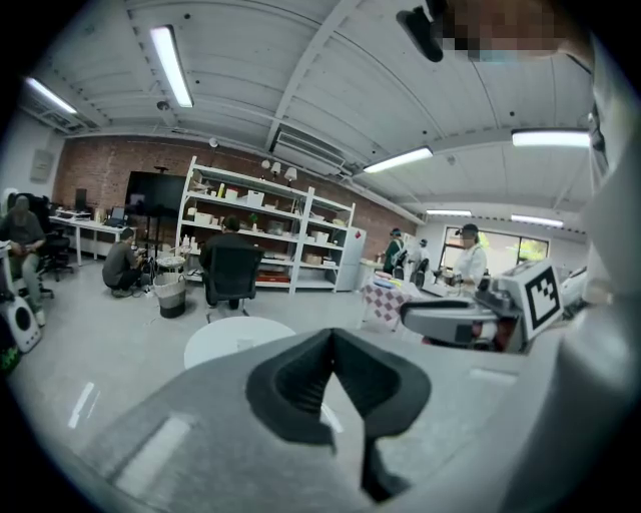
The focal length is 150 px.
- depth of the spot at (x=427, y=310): 15.0 centimeters.
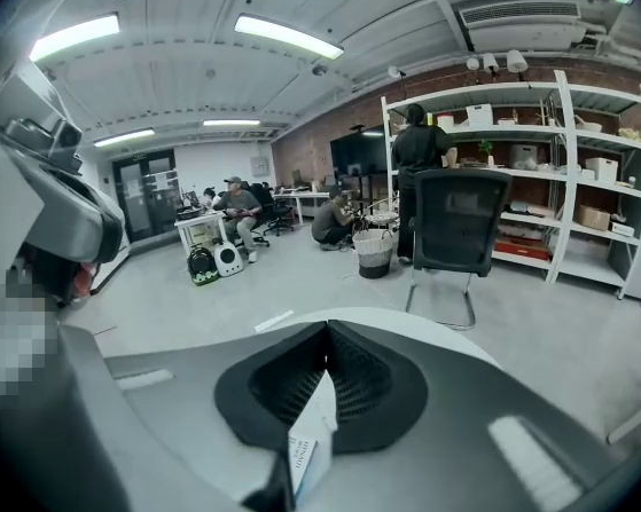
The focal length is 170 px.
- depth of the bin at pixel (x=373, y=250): 149.1 centimeters.
